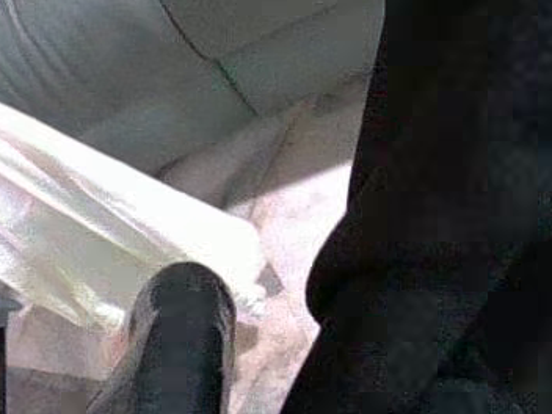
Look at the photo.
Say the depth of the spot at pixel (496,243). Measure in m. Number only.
0.059
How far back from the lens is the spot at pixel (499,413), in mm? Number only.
61
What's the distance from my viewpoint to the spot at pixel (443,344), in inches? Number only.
2.4
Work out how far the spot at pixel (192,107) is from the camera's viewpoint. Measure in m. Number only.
0.846
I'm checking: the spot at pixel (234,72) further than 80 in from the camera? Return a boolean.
false
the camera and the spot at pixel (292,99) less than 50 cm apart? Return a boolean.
false
